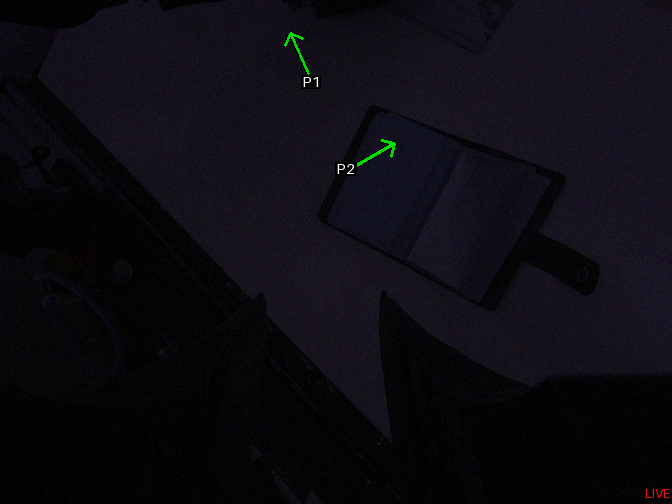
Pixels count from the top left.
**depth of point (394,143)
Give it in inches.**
roughly 12.5 in

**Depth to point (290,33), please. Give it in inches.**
roughly 14.9 in

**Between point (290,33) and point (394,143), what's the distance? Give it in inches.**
roughly 6.3 in

